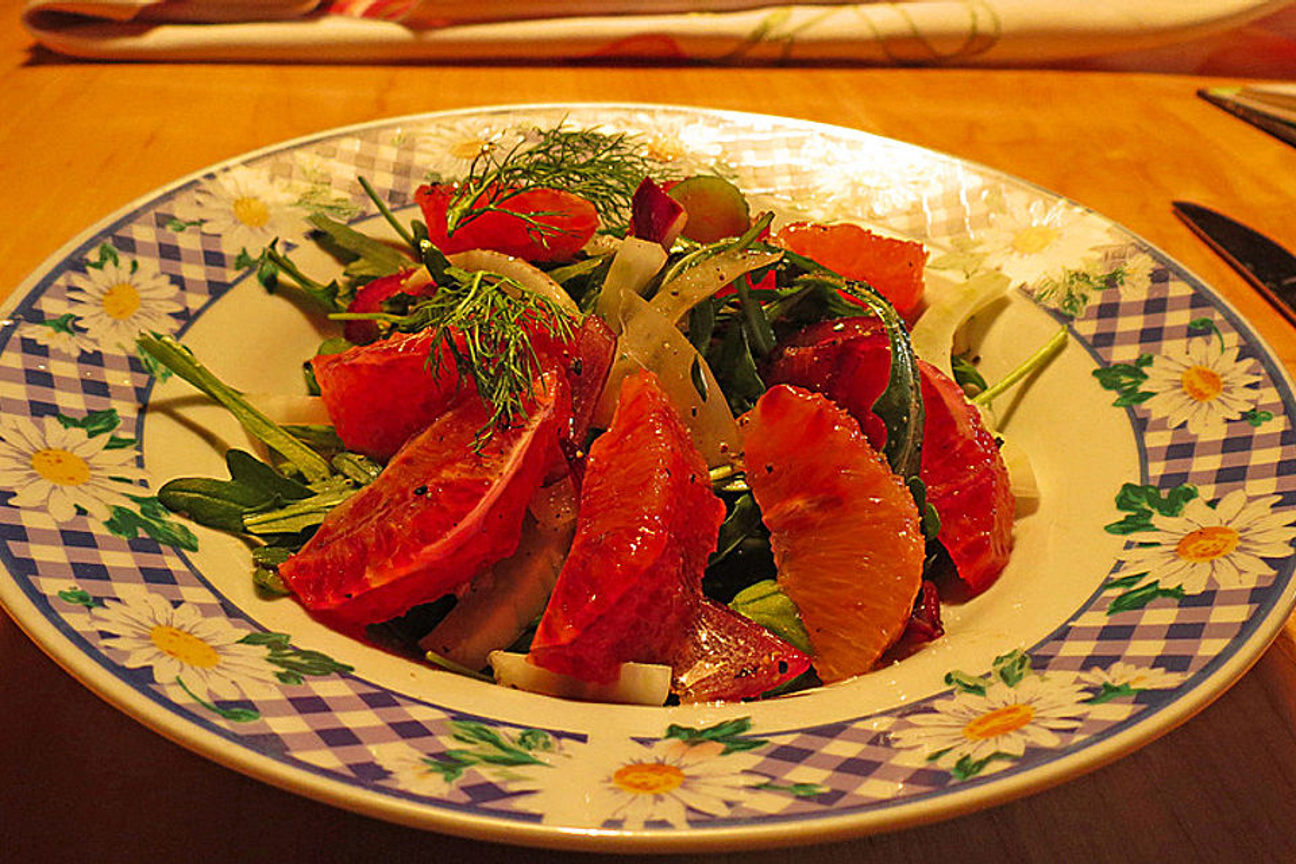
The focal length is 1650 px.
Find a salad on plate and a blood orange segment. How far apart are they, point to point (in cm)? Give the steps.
Salad on plate: pixel (618, 435), depth ~ 32.0 cm
Blood orange segment: pixel (632, 544), depth ~ 30.0 cm
Difference in the image plane ~ 2.0 cm
Depth difference = 32.0 - 30.0 = 2.0 cm
Total distance = sqrt(difference in the image plane**2 + depth difference**2) = sqrt(2.0**2 + 2.0**2) = 2.8 cm
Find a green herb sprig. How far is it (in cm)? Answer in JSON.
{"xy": [486, 336], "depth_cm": 32.8}
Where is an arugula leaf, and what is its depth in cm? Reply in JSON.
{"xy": [234, 404], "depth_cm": 35.6}
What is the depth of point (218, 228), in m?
0.404
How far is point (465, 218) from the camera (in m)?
0.374
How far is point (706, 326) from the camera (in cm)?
35.8
